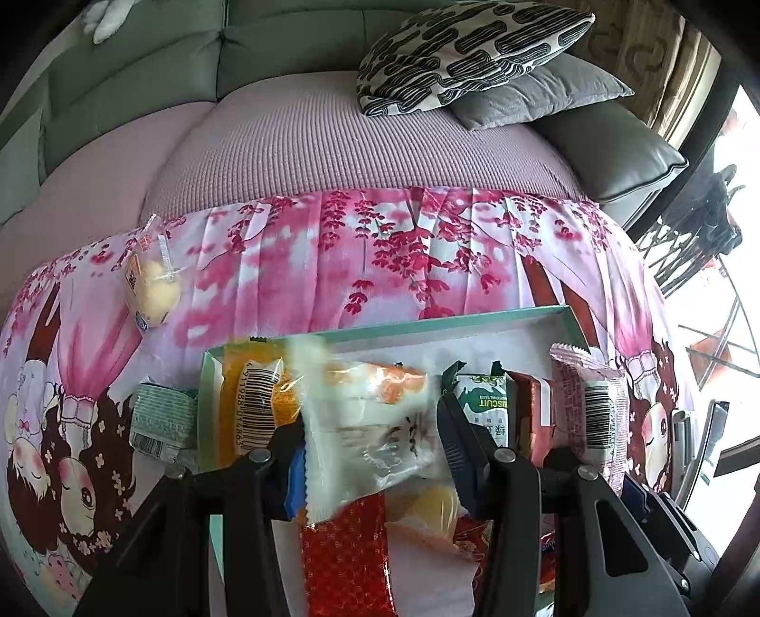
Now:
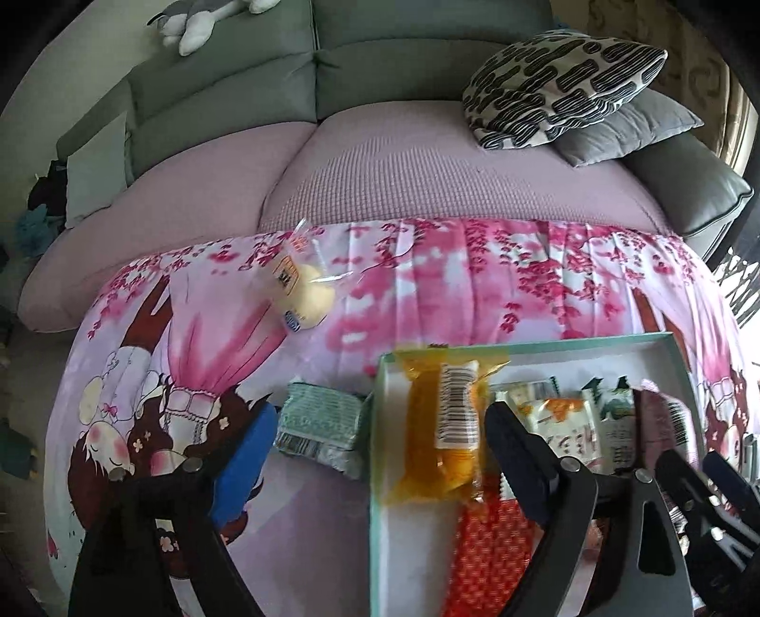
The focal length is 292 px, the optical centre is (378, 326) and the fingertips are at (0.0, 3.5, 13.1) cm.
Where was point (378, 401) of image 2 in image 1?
[205, 398]
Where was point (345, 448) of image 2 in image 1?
[179, 447]
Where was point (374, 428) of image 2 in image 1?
[198, 427]
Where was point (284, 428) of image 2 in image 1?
[136, 428]
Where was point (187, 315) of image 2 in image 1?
[71, 323]
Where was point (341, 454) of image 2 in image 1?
[177, 453]
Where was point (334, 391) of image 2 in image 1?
[171, 390]
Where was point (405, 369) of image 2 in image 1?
[223, 365]
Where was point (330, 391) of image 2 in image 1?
[168, 391]
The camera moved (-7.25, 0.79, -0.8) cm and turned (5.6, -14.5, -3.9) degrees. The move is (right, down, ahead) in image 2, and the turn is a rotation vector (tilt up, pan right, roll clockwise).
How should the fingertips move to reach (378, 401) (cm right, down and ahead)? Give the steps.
Same point in image 1: (205, 398)
Lens distortion: too large to triangulate
Depth by eye ≈ 18.1 cm
Right of the camera = (x − centre x) × depth / focal length = (378 − 378) × 18.1 / 292 = 0.0 cm
Down from the camera = (y − centre y) × depth / focal length = (401 − 326) × 18.1 / 292 = 4.6 cm
Offset = (right, down, depth) − fingertips = (0.0, 4.6, 18.1) − (0.0, 3.5, 13.1) = (0.0, 1.1, 5.0) cm
Between the fingers? no
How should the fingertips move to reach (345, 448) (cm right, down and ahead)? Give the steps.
Same point in image 1: (179, 447)
Lens distortion: too large to triangulate
Depth by eye ≈ 17.2 cm
Right of the camera ≈ -2.1 cm
Down from the camera ≈ 7.7 cm
Offset = (right, down, depth) − fingertips = (-2.1, 7.7, 17.2) − (0.0, 3.5, 13.1) = (-2.1, 4.2, 4.1) cm
Between the fingers? no
